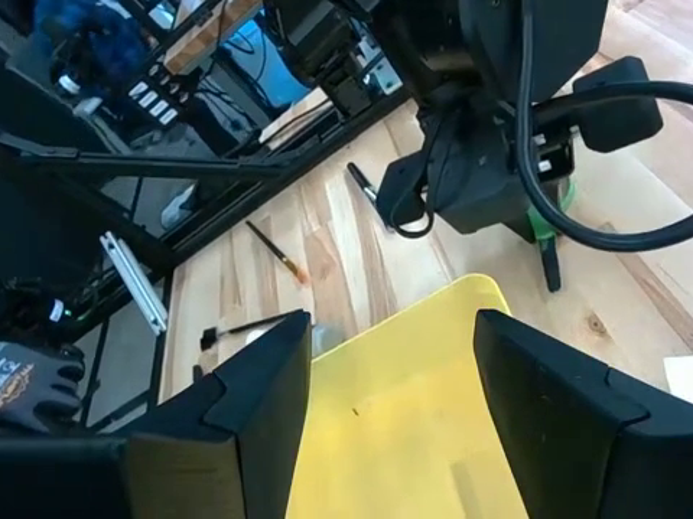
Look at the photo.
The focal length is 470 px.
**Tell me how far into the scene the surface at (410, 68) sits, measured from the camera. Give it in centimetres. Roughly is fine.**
approx. 27 centimetres

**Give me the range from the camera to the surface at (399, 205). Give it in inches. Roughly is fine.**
approx. 13 inches

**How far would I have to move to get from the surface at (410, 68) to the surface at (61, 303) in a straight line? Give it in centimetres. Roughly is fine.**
approx. 74 centimetres

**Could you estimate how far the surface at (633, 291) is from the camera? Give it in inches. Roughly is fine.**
approx. 12 inches

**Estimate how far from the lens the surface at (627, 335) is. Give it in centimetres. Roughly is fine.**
approx. 29 centimetres

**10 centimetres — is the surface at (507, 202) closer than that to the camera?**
no

